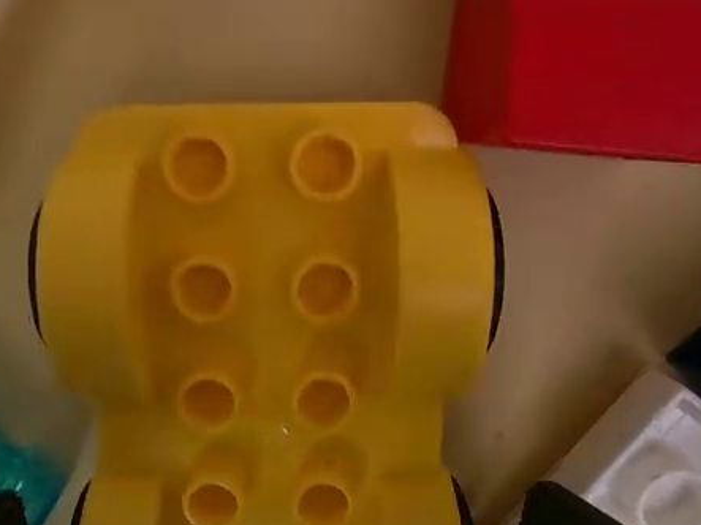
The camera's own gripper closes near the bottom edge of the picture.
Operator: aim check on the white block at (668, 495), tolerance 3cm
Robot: Nope.
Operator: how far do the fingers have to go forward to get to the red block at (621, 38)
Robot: Roughly 0.9cm ahead of the tips.
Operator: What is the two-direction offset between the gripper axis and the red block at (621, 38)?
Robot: Move the gripper 4.1cm to the right and 6.8cm up.
